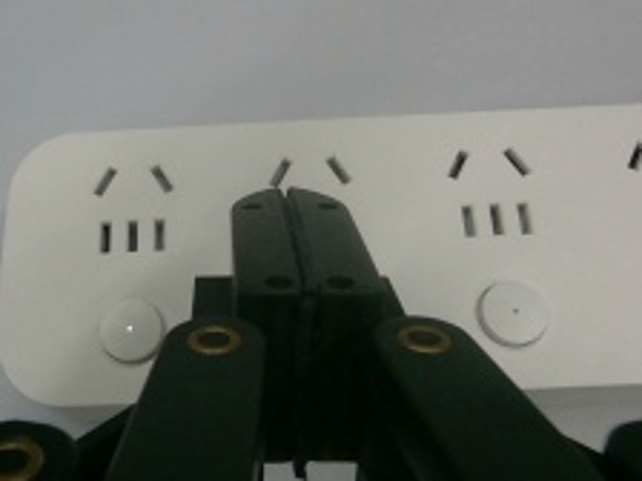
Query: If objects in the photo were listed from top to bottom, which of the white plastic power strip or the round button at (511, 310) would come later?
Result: the round button
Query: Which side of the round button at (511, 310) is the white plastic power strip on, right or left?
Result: right
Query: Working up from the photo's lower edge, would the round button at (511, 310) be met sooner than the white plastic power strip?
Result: yes
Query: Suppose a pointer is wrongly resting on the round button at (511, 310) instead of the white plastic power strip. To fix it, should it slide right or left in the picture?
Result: right
